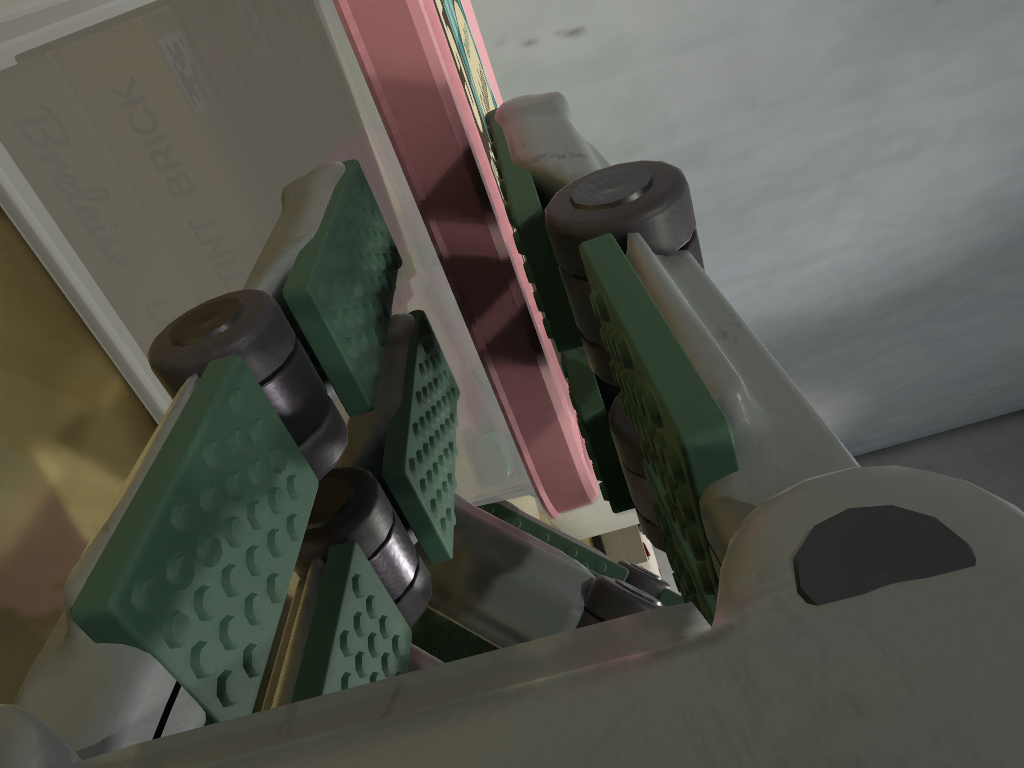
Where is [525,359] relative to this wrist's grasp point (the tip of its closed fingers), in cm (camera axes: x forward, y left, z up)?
(2.0, -0.9, -0.7)

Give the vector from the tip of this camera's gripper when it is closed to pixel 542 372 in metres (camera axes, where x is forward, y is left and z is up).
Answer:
(0.023, -0.012, -0.009)

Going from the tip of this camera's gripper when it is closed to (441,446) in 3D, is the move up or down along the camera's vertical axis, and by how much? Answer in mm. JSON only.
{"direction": "down", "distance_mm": 22}

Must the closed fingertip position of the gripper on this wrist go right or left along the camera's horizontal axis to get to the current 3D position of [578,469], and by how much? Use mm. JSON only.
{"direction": "right", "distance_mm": 20}

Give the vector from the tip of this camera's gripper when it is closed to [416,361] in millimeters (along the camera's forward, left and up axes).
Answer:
(4, 10, -8)

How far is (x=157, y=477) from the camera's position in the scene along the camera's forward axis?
69 millimetres

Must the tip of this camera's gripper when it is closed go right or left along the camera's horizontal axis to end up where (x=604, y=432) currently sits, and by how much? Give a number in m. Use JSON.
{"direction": "right", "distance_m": 0.019}

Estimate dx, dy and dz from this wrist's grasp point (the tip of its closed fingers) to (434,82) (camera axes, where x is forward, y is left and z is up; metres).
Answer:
(-0.007, 0.006, 0.035)

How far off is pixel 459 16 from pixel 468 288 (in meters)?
0.104

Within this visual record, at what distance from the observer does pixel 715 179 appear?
763mm

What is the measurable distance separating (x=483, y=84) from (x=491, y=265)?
10.8 cm

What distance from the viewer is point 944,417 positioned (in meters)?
2.070

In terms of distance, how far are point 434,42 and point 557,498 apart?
0.310 ft

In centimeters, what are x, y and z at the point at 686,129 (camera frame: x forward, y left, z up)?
(68.0, -15.0, 21.9)

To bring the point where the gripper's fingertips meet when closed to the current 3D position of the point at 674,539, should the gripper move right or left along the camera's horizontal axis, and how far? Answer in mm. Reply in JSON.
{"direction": "right", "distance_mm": 24}

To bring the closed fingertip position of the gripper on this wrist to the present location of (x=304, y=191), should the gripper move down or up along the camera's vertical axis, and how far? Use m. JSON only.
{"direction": "up", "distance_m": 0.018}

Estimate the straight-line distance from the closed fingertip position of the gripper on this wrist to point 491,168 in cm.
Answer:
3.8

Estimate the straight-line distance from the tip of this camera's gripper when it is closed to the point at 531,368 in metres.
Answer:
0.025

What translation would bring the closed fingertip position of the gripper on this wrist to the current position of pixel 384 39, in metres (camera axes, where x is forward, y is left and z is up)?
(-0.011, 0.013, 0.040)

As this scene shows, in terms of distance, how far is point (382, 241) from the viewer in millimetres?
130
